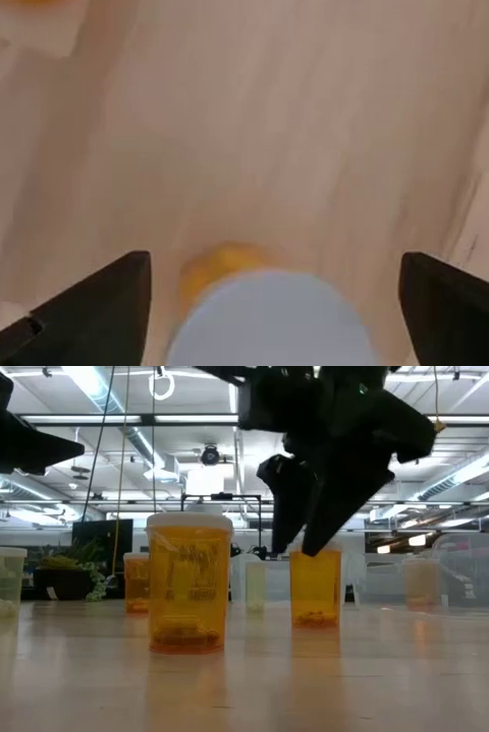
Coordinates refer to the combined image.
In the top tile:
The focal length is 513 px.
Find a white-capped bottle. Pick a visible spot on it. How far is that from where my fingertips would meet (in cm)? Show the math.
Where the fingertips would meet: at (285, 271), depth ≈ 10.9 cm
White-capped bottle: at (269, 351), depth ≈ 9.6 cm
Forward = object depth - fingertip depth = 9.6 - 10.9 = -1.3 cm
Right of the fingertips ≈ -0.4 cm
Down from the fingertips ≈ 1.3 cm
Distance = √(forward² + right² + down²) = √((-1.3)² + (-0.4)² + 1.3²) = 1.9 cm
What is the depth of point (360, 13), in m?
0.169
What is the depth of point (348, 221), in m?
0.170
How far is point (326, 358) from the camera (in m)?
0.099
